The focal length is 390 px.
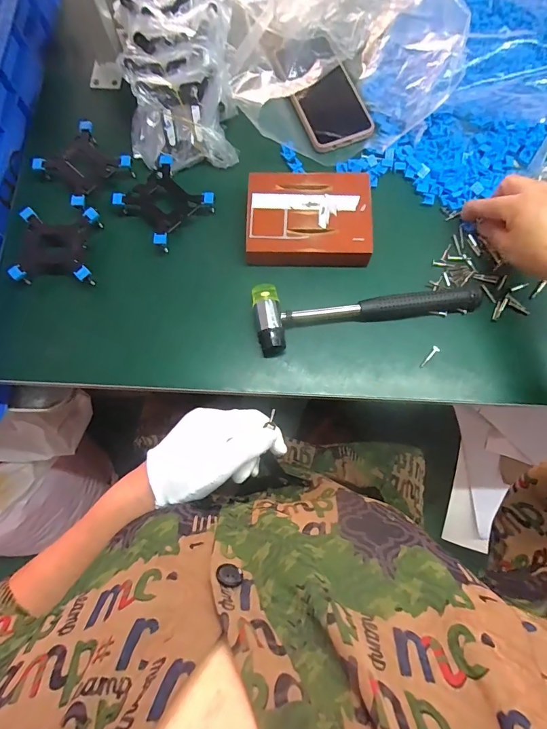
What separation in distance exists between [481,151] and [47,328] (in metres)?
0.559

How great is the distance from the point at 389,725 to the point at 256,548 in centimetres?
12.8

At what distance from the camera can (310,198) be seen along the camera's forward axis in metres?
0.439

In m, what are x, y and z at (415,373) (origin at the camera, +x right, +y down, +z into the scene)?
(0.152, 0.010, 0.418)

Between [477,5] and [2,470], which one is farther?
[2,470]

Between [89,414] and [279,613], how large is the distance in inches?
28.04

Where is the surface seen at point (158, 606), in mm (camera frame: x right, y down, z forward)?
(-66, 138, 223)

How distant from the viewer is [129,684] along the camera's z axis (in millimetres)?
185

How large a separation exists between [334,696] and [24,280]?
482 millimetres

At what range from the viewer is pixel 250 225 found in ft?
1.423

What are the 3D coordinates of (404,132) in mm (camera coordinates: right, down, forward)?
(158, -281, 473)

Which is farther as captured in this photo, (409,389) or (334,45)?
(334,45)

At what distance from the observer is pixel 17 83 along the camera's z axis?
1.667ft

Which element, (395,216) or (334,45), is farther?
(334,45)

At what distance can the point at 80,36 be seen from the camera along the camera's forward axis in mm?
518

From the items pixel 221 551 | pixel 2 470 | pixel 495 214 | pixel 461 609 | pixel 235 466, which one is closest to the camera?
pixel 461 609

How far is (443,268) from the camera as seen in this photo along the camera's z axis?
0.446m

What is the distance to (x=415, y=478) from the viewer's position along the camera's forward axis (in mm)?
559

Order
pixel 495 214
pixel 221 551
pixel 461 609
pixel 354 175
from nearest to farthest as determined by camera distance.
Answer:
pixel 461 609 → pixel 221 551 → pixel 495 214 → pixel 354 175

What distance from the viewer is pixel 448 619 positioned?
0.684ft

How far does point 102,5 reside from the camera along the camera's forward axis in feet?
1.557

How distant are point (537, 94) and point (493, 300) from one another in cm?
28.0

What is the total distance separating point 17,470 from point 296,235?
0.706m
